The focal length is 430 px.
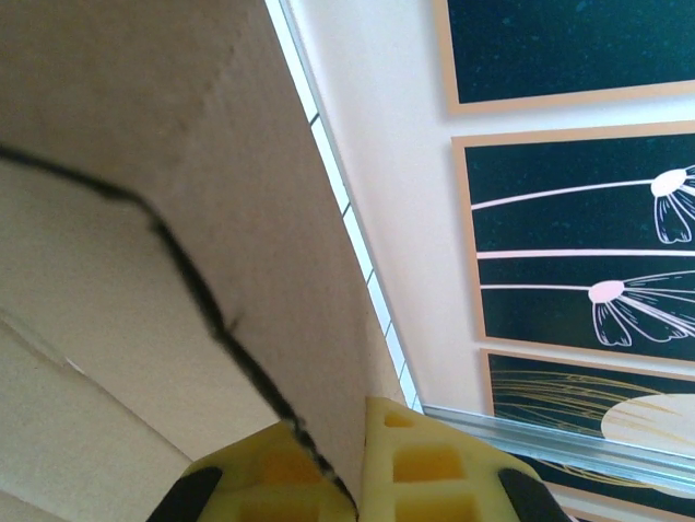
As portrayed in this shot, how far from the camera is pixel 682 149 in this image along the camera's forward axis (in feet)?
1.111

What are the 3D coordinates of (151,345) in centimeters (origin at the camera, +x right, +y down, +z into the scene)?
(-8.9, 3.8, 19.5)

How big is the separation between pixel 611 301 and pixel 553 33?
0.306m

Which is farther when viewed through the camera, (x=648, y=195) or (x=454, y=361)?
(x=454, y=361)

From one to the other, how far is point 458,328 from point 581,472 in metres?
0.358

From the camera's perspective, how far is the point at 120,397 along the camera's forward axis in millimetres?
208

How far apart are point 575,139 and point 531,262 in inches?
6.10

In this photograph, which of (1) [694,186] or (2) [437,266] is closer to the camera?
(1) [694,186]

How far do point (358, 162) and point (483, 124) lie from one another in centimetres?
12.7

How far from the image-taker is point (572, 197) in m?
0.402

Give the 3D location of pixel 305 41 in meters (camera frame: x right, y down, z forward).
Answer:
(-0.035, -0.181, 0.355)

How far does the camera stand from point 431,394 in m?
0.785

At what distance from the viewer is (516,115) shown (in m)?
0.363

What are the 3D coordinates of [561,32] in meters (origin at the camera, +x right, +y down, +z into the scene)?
(0.153, -0.163, 0.308)

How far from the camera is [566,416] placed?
693mm

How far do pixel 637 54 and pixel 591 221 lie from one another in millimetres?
158

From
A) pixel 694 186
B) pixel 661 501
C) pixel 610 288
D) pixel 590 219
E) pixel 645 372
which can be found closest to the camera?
pixel 694 186

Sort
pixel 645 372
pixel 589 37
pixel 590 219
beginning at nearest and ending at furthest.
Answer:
pixel 589 37, pixel 590 219, pixel 645 372

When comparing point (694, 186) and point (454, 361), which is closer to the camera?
point (694, 186)

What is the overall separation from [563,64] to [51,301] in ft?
1.173

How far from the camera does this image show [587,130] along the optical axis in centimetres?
35.3

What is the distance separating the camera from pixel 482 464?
0.065 meters

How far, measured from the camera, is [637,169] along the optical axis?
362 mm
